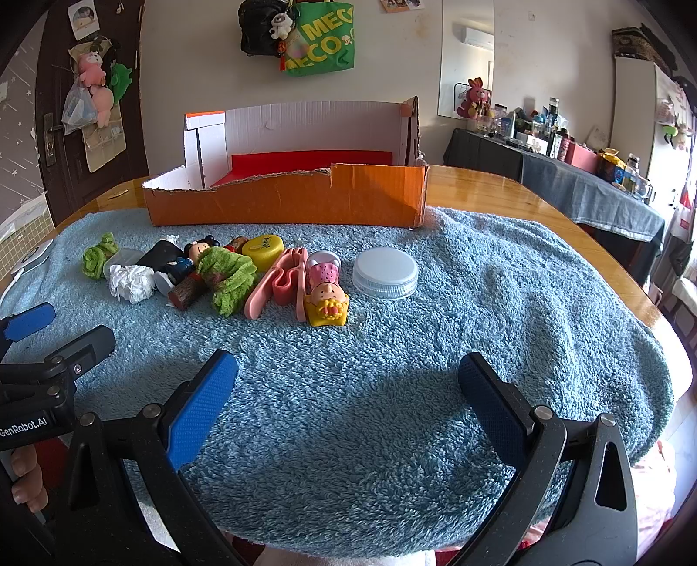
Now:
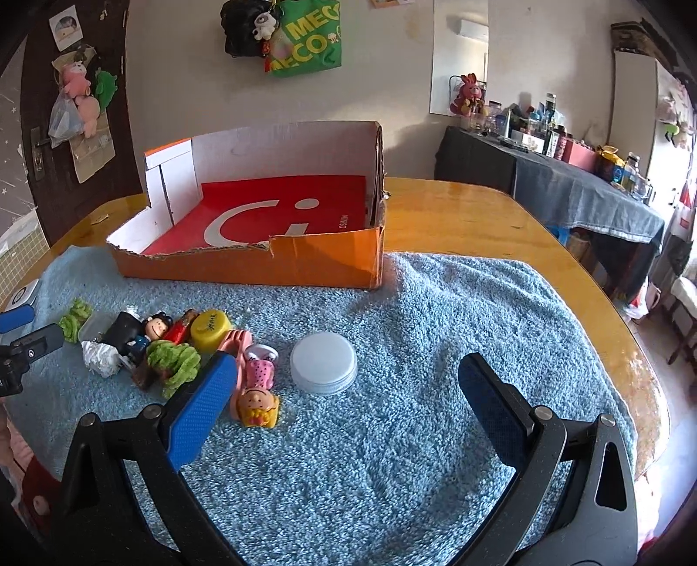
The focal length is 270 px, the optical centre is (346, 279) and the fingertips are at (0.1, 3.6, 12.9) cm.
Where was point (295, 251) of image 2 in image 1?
[353, 181]
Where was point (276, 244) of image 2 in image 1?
[336, 171]
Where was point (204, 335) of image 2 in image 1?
[258, 252]
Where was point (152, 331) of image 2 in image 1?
[198, 251]
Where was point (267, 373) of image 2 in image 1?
[333, 276]
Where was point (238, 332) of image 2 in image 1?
[295, 249]
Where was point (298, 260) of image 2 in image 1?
[353, 191]
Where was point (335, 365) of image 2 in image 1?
[400, 269]
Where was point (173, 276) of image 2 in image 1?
[213, 219]
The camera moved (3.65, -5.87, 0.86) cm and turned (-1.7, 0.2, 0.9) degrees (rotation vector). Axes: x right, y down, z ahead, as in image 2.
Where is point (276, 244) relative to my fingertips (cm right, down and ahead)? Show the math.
Same point in image 1: (336, 171)
Lens distortion: small
With the camera's turn undone = (336, 171) rotated by (1.7, -0.2, -0.9) degrees = (333, 162)
Parallax in y = 162 - 244 = -82 px
Pixels from centre = 162 - 279 = -117 px
Depth = (focal length * move down - pixels from centre * move ahead) / parallax = (270 * (-5.87) - (-117) * 0.86) / (-82) = (-1584.9 - (-100.62)) / (-82) = -1484.28 / (-82) = 18.1 cm
Right of the camera = (x - centre x) * depth / focal length = (276 - 346) * 18.1 / 270 = -4.7 cm
Down from the camera = (y - centre y) * depth / focal length = (244 - 279) * 18.1 / 270 = -2.3 cm
From the fingertips = (right, down, depth) - fingertips = (-4.7, -2.3, 18.1) - (0.1, 3.6, 12.9) = (-4.8, -5.9, 5.2) cm
Between the fingers? no
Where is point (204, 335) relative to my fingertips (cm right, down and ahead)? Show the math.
Same point in image 1: (258, 252)
Lens distortion: too large to triangulate
Estimated depth ~ 15.7 cm
Right of the camera ~ -9.3 cm
Down from the camera ~ 3.7 cm
From the fingertips = (right, down, depth) - fingertips = (-9.3, 3.7, 15.7) - (0.1, 3.6, 12.9) = (-9.4, 0.1, 2.8) cm
Between the fingers? no
